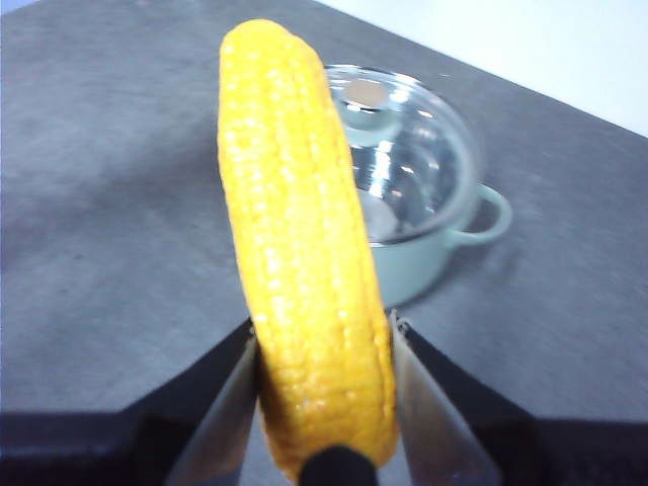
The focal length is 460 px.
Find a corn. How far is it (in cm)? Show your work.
Location: (307, 272)
Edges: (237, 256), (365, 234)
Apparent span = √((365 − 237)² + (256 − 234)²) = 130 px
True span ≈ 3.3 cm
Depth = focal length × true span ÷ apparent span = 460 × 3.3 ÷ 130 = 11.7 cm
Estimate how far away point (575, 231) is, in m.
0.565
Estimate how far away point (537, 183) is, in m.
0.608
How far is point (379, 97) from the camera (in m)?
0.382
